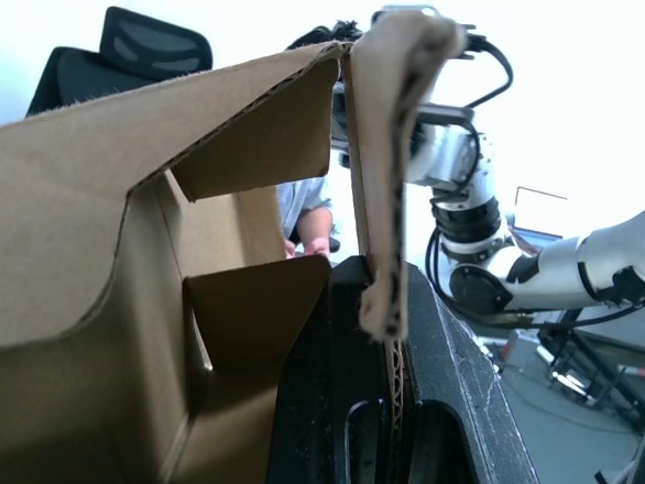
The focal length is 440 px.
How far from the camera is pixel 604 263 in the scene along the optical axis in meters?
0.339

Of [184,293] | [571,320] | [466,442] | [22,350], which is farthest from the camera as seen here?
[571,320]

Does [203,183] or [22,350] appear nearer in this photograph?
[22,350]

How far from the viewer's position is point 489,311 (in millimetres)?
429

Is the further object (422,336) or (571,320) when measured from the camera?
(571,320)

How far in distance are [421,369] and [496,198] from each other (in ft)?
1.191

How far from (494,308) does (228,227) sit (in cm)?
31.3

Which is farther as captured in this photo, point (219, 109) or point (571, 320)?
point (571, 320)

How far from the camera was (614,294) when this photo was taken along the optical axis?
338mm

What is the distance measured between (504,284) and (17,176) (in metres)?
0.409

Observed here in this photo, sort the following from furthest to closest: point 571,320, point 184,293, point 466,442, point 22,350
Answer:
point 571,320 > point 184,293 > point 22,350 > point 466,442

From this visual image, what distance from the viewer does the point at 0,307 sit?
0.073m

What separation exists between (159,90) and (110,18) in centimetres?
106.5

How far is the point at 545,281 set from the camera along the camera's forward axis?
15.03 inches

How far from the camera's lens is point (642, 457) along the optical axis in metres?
0.300

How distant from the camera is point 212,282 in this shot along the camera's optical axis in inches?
5.25

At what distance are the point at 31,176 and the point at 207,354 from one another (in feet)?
0.274

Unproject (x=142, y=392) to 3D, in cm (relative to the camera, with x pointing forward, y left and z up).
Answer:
(8.6, 3.5, -2.9)

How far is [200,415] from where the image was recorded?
0.118 metres

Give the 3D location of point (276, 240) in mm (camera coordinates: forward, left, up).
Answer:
(242, 25, 1)

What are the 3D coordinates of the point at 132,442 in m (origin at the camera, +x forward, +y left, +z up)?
(0.082, 0.036, -0.038)

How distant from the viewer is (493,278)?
412mm
